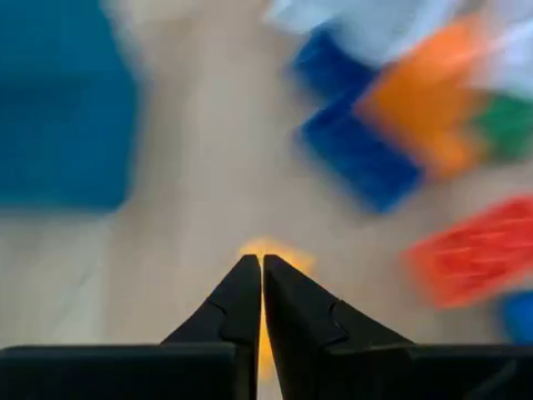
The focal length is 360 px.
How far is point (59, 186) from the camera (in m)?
0.237
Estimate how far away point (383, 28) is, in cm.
20.0
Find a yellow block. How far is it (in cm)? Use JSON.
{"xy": [261, 246], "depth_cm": 20.2}
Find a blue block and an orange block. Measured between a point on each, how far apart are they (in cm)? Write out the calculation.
Blue block: pixel (382, 173), depth: about 17.8 cm
Orange block: pixel (419, 101), depth: about 16.2 cm
Offset in the image plane: about 3.3 cm
Depth offset = 17.8 - 16.2 = 1.6 cm
Straight-line distance = sqrt(offset in the image plane^2 + depth offset^2) = sqrt(3.3^2 + 1.6^2) = 3.7 cm
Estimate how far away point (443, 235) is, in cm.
16.5
